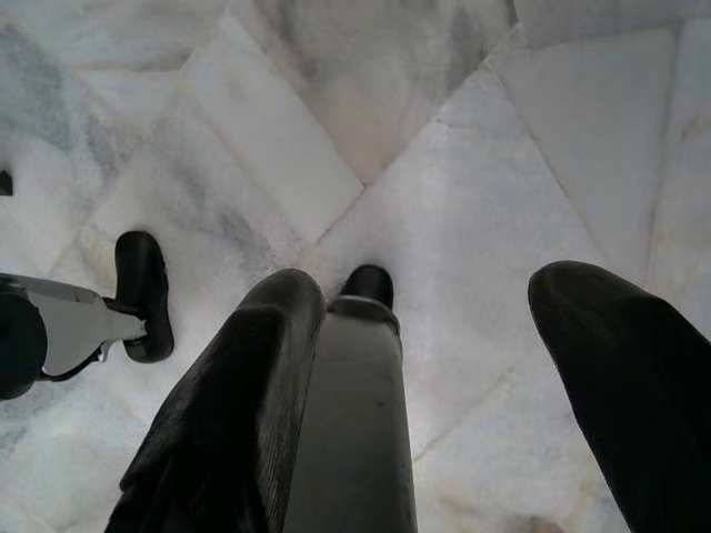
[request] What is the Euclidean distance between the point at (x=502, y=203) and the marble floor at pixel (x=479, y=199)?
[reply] 3.1 cm.
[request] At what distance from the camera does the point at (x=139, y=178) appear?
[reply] 63.7 cm.
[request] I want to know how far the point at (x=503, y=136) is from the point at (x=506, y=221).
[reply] 11.1 cm.
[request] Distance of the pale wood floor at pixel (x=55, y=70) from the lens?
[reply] No pale wood floor in view.
